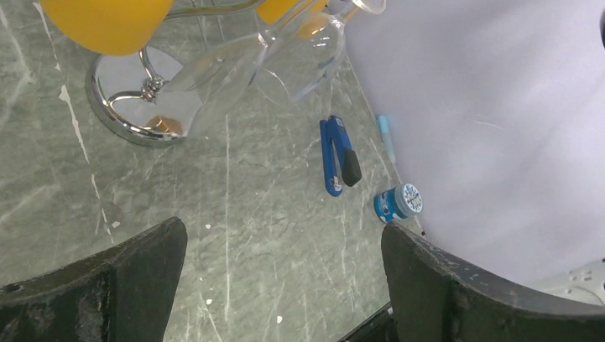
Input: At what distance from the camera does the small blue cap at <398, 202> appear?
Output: 0.672 m, roughly.
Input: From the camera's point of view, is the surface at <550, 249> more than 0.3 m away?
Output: yes
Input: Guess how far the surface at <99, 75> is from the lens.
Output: About 0.432 m.
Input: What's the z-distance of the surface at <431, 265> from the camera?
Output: Its depth is about 0.095 m.
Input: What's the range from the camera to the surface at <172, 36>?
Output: Around 0.550 m.
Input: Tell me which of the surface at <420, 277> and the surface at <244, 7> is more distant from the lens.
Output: The surface at <244, 7>.
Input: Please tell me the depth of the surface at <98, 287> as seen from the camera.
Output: Roughly 0.082 m.
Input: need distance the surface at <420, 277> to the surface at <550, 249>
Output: It comes to 0.722 m.
